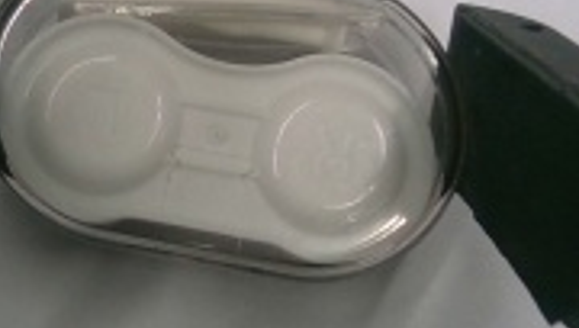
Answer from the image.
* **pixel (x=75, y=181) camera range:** 3 in
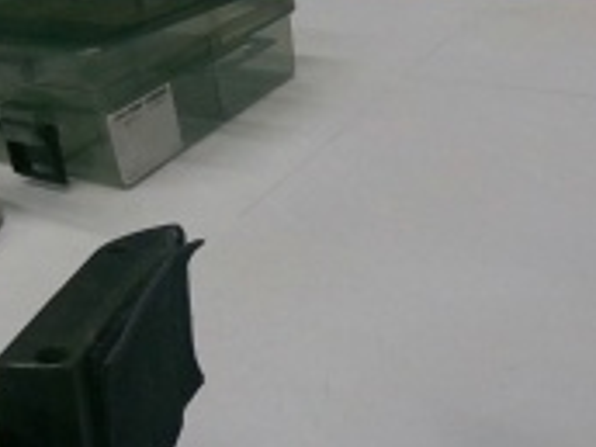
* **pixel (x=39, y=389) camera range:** 3 in
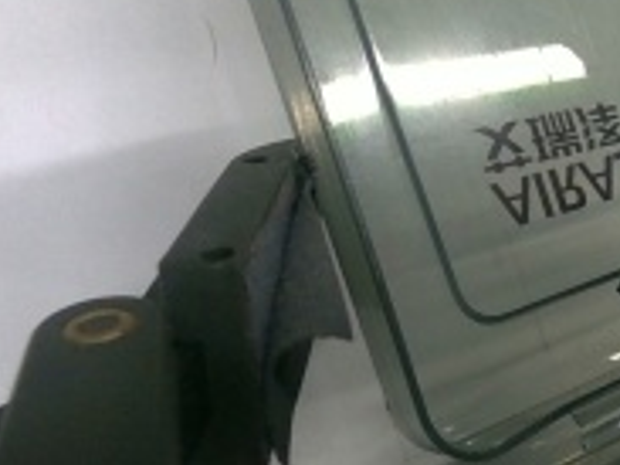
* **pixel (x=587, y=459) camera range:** 3 in
